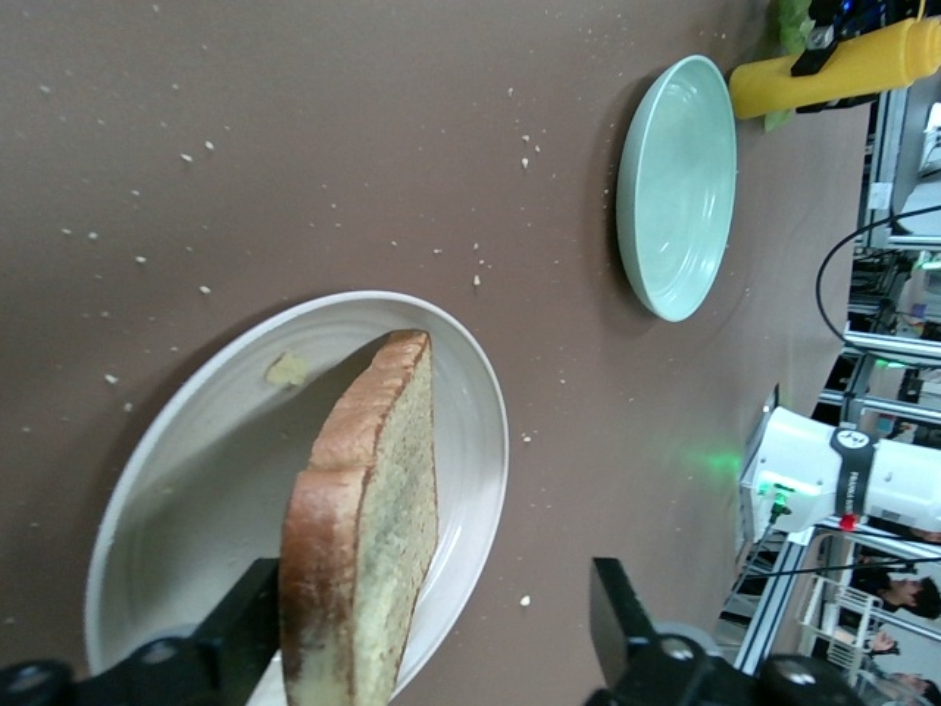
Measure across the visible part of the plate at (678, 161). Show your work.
Real size ≈ 19.3 cm
Opposite edges: (662, 317), (690, 57)
Size in pixels = √((690 - 662)² + (317 - 57)²) = 262 px
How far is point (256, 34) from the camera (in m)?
0.202
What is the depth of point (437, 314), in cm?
26.8
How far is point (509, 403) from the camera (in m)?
0.356
